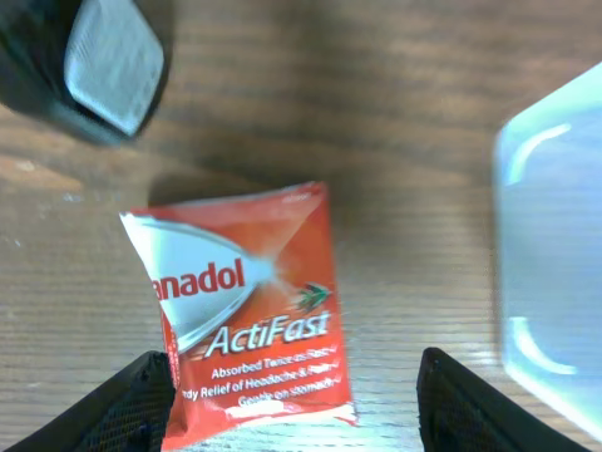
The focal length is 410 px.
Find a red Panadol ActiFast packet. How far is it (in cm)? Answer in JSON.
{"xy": [235, 251], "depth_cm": 12.9}
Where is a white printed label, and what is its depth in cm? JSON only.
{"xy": [114, 54], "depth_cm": 12.2}
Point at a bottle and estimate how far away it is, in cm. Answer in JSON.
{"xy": [62, 55], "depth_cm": 10.2}
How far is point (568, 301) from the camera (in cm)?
16.7
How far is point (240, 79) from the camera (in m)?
0.170
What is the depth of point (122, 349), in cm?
16.6
